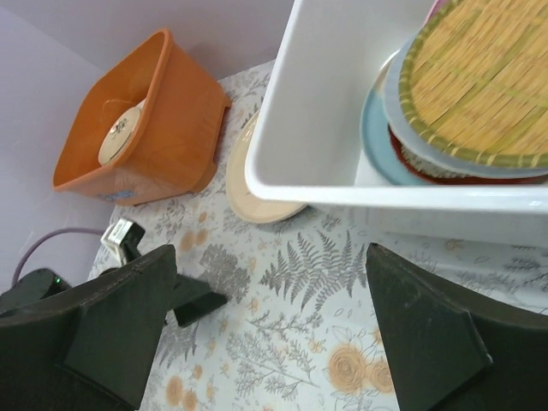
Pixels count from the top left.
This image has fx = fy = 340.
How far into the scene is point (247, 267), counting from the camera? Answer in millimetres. 486 millimetres from the camera.
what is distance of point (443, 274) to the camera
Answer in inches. About 12.4 inches from the camera.
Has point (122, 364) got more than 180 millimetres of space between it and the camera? Nope
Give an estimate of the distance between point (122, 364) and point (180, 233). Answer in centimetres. They're about 55.0 centimetres apart.
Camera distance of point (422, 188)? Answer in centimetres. The camera is 18.1 centimetres from point (422, 188).
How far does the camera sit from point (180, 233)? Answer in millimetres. 630 millimetres.
